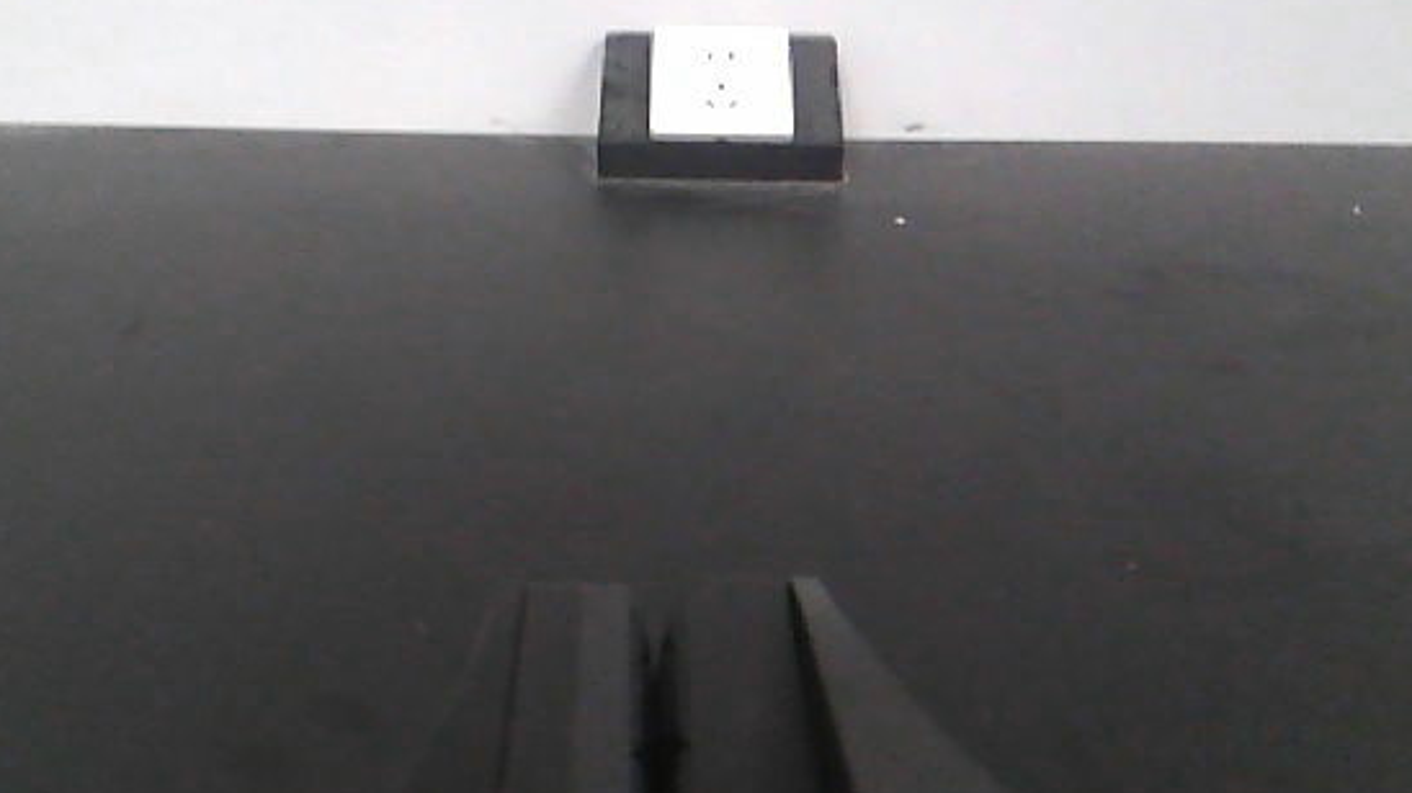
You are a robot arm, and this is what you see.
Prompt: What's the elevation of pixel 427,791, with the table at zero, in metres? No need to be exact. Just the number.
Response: 0.18

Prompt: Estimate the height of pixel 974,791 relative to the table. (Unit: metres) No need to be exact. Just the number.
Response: 0.18

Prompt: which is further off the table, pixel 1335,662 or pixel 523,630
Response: pixel 523,630

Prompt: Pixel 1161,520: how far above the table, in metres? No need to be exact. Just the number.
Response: 0.00

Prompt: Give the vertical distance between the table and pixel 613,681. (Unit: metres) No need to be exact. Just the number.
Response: 0.18

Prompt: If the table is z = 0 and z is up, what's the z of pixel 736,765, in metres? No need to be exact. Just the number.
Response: 0.18

